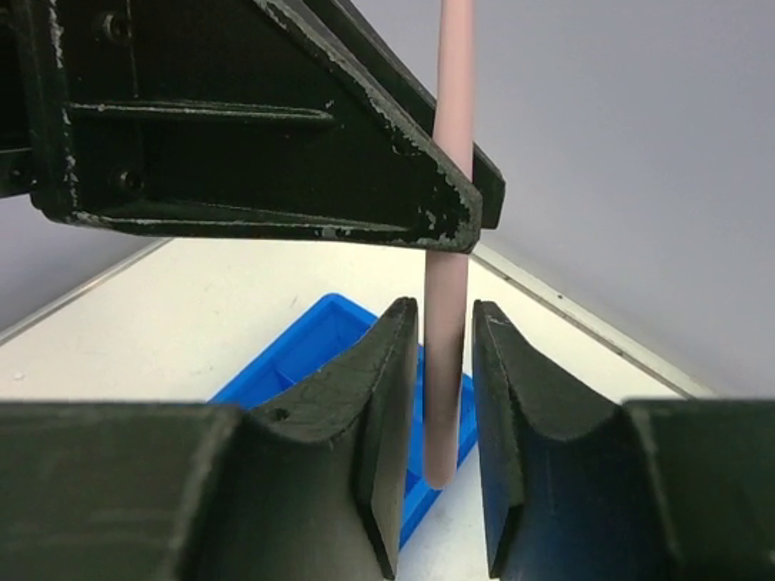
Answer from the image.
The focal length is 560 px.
- Say how far the tool tip is from the pink toothbrush. I need it in centimetres. Answer in a sentence.
- I estimate 2.9 cm.
